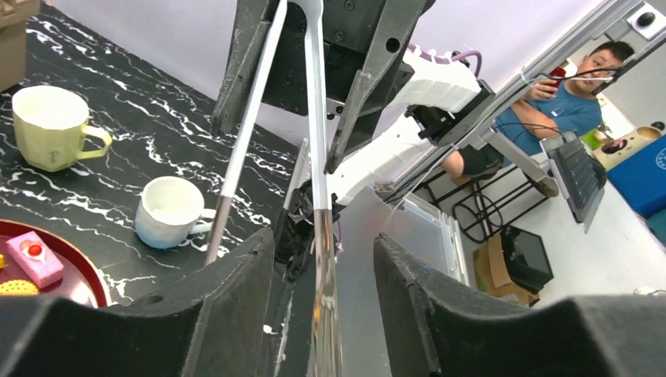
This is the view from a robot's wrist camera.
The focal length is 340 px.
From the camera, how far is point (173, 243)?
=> roughly 54.3 cm
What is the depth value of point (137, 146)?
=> roughly 63.5 cm
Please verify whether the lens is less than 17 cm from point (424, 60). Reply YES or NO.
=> NO
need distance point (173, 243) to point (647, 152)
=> roughly 245.3 cm
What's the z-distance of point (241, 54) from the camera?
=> roughly 16.7 cm
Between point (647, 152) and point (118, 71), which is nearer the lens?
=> point (118, 71)
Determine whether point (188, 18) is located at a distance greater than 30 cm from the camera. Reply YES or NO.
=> YES
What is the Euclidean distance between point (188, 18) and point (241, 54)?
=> roughly 68.8 cm
